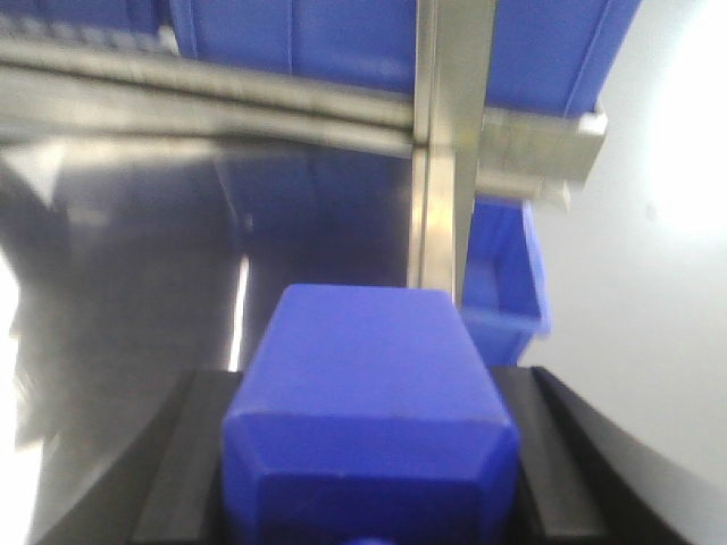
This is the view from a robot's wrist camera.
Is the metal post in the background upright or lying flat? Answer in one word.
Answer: Upright
From the camera, how far is the spot at column 232, row 215? Use a full sentence.
Answer: The picture puts the spot at column 232, row 215 at a depth of 48.9 cm.
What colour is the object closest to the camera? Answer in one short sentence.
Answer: The closest object is blue.
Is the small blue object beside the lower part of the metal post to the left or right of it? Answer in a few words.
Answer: To the right of the post
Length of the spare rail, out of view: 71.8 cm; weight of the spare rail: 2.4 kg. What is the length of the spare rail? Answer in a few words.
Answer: 71.8 cm
